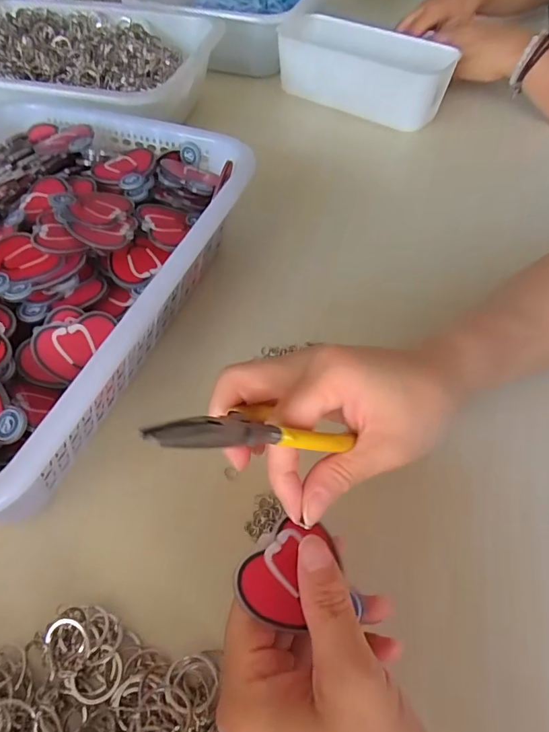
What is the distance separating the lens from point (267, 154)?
22.24 inches

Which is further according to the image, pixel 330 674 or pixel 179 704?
pixel 179 704

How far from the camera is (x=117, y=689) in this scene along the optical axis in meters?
0.208

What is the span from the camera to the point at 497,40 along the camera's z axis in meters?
0.589

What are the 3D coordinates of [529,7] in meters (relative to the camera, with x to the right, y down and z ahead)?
(0.389, -0.547, 0.768)

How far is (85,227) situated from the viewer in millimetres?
310

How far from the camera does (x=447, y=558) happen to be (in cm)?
29.1

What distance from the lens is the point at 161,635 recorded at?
0.752 feet

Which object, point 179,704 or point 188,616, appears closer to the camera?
point 179,704

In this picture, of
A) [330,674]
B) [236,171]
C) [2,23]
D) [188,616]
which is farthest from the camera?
[2,23]

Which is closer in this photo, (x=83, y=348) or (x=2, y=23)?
(x=83, y=348)

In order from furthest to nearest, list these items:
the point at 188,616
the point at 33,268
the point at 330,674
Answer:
the point at 33,268
the point at 188,616
the point at 330,674

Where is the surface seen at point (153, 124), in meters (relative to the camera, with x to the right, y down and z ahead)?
(-0.106, -0.203, 0.404)

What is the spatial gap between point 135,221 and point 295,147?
0.313m

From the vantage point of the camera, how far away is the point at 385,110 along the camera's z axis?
595 mm

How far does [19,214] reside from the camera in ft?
1.109

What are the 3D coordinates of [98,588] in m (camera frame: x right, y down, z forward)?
(-0.097, 0.123, 0.242)

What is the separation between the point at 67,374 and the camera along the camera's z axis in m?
0.285

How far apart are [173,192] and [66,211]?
8.7 centimetres

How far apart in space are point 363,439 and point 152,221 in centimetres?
22.8

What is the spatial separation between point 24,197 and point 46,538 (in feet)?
0.845

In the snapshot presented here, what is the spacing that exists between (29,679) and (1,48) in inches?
24.25

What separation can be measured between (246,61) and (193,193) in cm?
39.1
